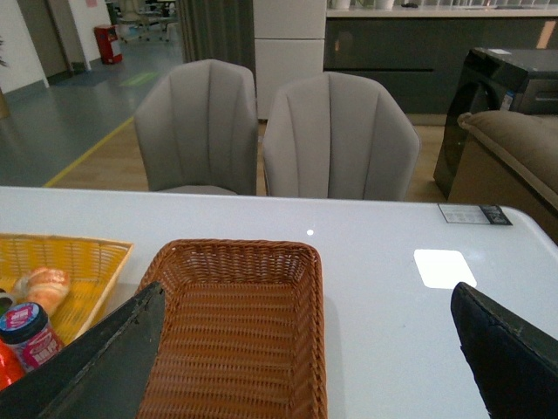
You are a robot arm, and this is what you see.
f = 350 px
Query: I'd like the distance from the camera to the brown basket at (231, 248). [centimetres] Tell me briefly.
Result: Around 54.6 cm.
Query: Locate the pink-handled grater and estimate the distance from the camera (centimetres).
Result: This image doesn't seem to have a pink-handled grater in it.
